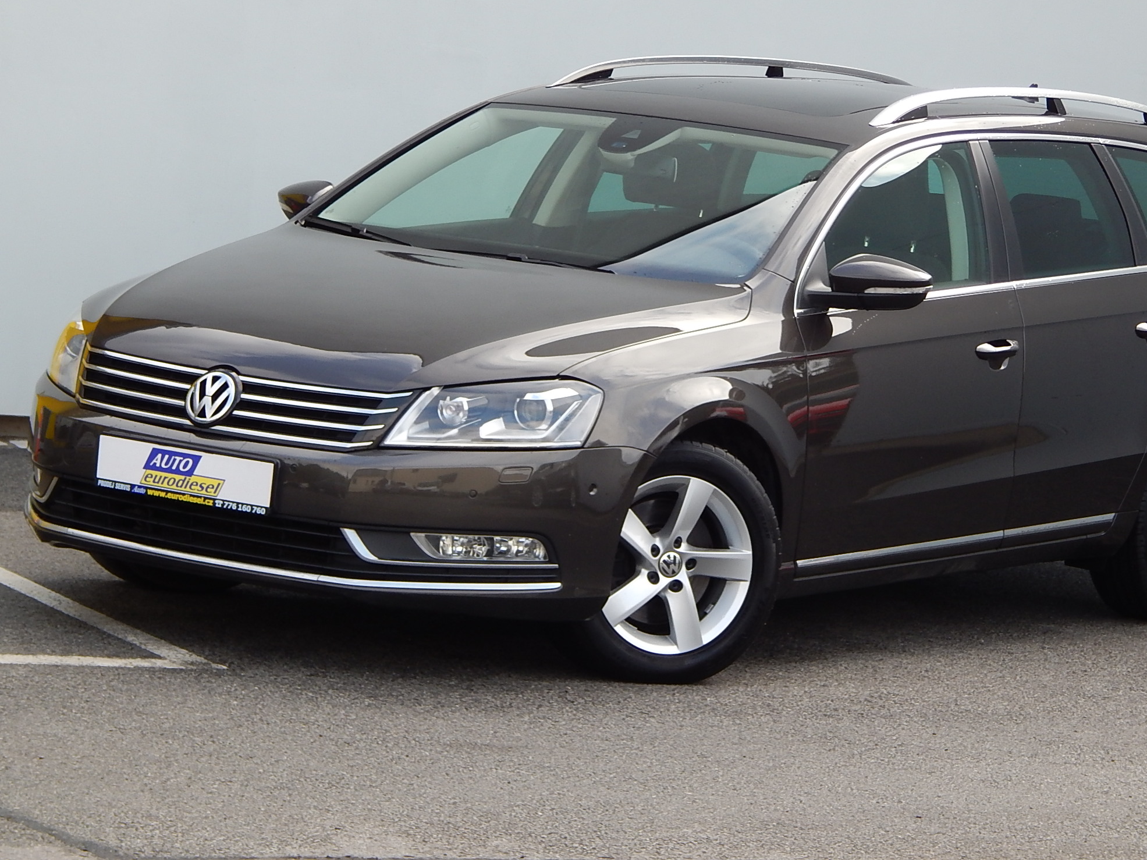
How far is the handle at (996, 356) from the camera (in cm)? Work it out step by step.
Edges: (974, 350), (1018, 350)
True size ≈ 11.9 cm
Size in the image = 1018 − 974 = 44 px
Focal length ≈ 5030 px
Depth = focal length × true size ÷ size in the image = 5030 × 11.9 ÷ 44 = 1360.4 cm
